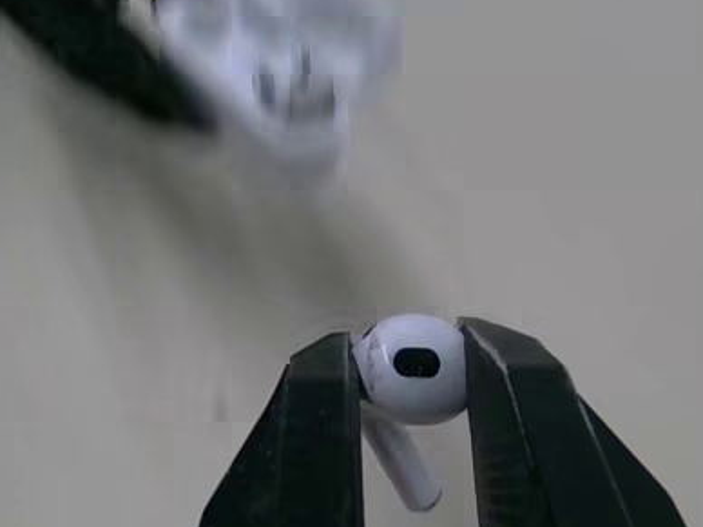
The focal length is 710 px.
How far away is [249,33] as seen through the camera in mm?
182

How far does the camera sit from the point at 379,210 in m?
0.280

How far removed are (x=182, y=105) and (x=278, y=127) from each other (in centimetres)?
3.2

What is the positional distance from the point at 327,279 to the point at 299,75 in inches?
3.90

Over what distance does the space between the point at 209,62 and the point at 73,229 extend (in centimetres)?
10.9

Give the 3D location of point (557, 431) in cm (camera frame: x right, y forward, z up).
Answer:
(2.0, 6.9, -1.7)

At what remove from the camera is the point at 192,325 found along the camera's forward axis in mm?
245

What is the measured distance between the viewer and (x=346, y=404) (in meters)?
0.075

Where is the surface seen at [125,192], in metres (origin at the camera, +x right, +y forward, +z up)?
(-0.086, 0.269, 0.027)

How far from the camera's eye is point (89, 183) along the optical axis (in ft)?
0.877

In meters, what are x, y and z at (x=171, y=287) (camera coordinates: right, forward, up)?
(-0.065, 0.252, -0.009)

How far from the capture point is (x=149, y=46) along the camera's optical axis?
192 mm

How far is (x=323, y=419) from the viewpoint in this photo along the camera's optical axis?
0.073 m

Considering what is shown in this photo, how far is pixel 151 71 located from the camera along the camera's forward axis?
18.9 cm

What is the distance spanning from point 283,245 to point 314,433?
197 millimetres

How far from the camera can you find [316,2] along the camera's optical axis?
18.6 cm
